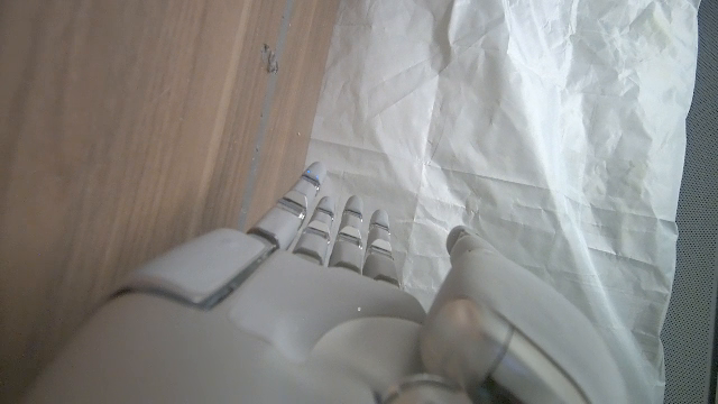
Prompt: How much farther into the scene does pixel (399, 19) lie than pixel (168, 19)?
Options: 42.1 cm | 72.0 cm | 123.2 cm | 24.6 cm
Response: 42.1 cm

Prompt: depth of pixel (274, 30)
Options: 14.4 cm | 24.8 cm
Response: 24.8 cm

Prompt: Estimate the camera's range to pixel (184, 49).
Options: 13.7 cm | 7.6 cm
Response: 13.7 cm

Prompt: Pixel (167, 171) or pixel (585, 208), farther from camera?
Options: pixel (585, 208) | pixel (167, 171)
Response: pixel (585, 208)

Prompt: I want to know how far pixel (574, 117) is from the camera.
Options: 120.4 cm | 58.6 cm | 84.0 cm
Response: 58.6 cm

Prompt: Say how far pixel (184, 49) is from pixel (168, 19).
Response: 1.5 cm

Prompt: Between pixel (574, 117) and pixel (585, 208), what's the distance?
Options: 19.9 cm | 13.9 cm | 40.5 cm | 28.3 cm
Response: 19.9 cm

